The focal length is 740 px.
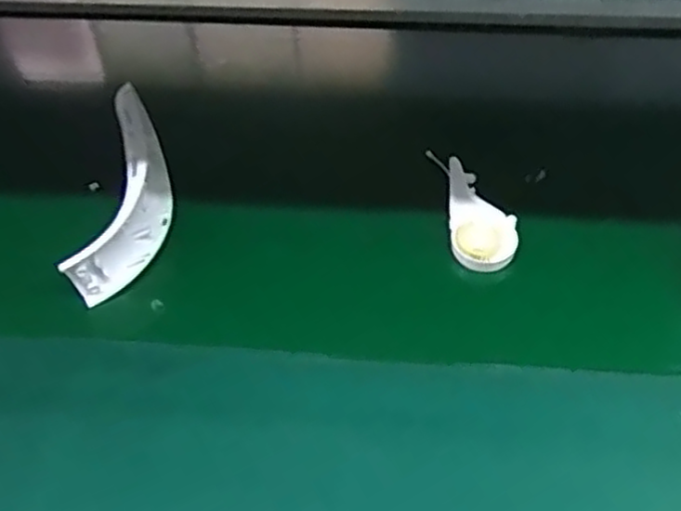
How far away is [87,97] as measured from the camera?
1.524m

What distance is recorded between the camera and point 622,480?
15.45 inches

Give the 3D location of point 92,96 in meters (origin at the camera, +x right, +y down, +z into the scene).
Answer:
(-0.503, -0.324, 1.524)

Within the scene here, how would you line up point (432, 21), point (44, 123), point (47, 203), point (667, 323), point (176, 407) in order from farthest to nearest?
point (44, 123) → point (432, 21) → point (47, 203) → point (667, 323) → point (176, 407)

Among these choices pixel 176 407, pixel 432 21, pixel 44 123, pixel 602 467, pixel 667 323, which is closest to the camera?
pixel 602 467

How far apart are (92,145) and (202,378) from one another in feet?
4.148

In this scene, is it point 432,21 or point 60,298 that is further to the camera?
point 432,21

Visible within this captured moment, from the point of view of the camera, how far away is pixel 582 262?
49.9cm

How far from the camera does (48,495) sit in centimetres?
42.2

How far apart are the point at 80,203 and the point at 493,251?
1.045ft

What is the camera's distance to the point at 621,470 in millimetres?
397

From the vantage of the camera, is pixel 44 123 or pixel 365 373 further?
pixel 44 123

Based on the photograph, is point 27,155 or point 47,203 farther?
point 27,155

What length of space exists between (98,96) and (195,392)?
48.22 inches

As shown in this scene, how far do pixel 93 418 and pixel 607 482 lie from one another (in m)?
0.290

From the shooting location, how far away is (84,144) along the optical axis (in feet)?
5.239

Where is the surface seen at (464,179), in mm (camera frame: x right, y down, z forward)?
(91, -56, 545)

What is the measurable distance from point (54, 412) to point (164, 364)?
6.7 cm

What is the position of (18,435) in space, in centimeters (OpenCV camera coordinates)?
(-18.5, 10.3, 44.1)

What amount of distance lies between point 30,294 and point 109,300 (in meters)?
0.063

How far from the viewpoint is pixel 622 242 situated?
1.630ft

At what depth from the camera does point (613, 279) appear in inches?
19.50

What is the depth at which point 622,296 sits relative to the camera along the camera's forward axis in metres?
0.495
